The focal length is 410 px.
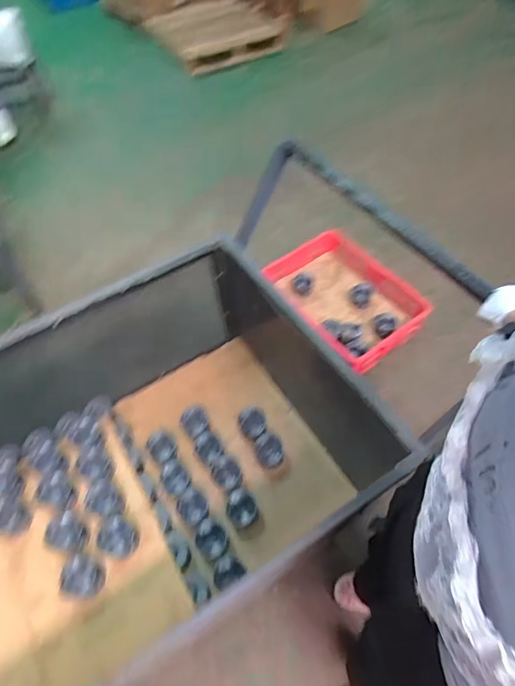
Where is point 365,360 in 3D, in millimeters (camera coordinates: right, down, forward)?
(397, 66, 1526)

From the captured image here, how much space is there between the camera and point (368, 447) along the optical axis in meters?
1.247

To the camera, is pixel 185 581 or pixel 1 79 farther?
pixel 1 79

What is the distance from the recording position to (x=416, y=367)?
1563 millimetres

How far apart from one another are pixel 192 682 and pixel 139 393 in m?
0.815

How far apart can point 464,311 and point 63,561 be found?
1.605m

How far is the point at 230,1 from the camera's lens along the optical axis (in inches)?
82.01

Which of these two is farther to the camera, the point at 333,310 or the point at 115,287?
the point at 333,310

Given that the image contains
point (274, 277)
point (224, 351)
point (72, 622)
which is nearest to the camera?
point (72, 622)

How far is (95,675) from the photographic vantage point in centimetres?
85.1

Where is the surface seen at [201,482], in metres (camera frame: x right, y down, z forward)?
(-0.158, 0.399, 1.178)

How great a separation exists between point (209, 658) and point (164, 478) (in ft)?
1.630

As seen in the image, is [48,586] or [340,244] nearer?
[48,586]

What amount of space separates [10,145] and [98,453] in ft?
6.741

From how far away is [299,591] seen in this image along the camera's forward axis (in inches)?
48.34

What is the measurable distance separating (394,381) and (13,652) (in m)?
1.321

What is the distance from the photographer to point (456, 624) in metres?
0.299

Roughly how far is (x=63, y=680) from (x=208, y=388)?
798mm

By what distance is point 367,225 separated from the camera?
1.810 metres

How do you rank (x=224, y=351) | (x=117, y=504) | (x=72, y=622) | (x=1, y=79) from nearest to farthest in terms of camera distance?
(x=72, y=622), (x=117, y=504), (x=224, y=351), (x=1, y=79)

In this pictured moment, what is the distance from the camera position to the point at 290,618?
123.2 cm

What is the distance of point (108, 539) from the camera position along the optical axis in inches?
40.64

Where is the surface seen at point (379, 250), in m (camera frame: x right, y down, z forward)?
(0.537, -0.407, 1.815)
